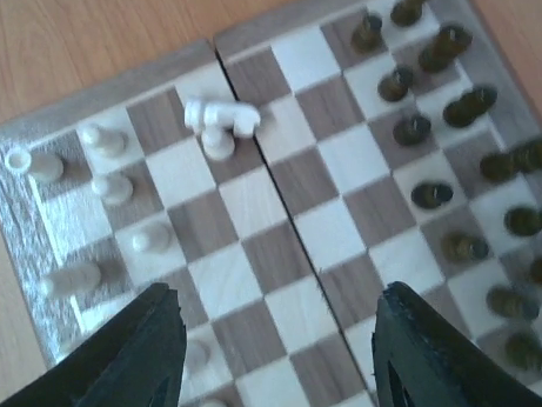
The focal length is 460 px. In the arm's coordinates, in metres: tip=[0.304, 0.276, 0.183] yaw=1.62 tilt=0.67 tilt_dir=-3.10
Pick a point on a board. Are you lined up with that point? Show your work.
Board: at (293, 232)
Going straight down, the gripper lands at: (276, 271)
Offset right in the image ~ 0.008 m
Offset up in the image ~ 0.020 m
Image right, in the arm's axes = (cos(yaw), sin(yaw)) = (cos(1.62), sin(1.62)) = (-0.049, 0.999)
Image up, in the arm's axes = (-sin(yaw), cos(yaw)) = (-0.999, -0.049)
Move = offset right * image right + offset up * image up = 0.008 * (-0.049, 0.999) + 0.020 * (-0.999, -0.049) = (-0.020, 0.007) m
New position = tip + move = (0.304, 0.276) + (-0.020, 0.007) = (0.284, 0.283) m
Length of the move = sqrt((-0.020)**2 + 0.007**2) = 0.021 m
Lined up (within 0.02 m)? 0.021 >= 0.02, so no
